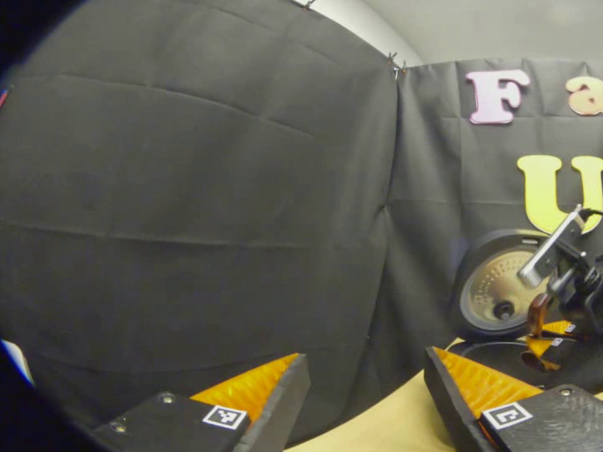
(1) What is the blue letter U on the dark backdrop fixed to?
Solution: The U is yellow, not blue; it's on the dark fabric.
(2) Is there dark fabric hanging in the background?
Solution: Yes, dark fabric covers most of the background.
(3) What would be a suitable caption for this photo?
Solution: Gripper fingers with orange pads reach toward a workspace backed by dark cloth and colourful letters.
(4) distance camera the point at pixel (500, 284)
[millimeters] Tell me briefly.
Solution: I'd say 418mm.
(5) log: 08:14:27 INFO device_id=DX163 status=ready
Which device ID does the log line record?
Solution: DX163
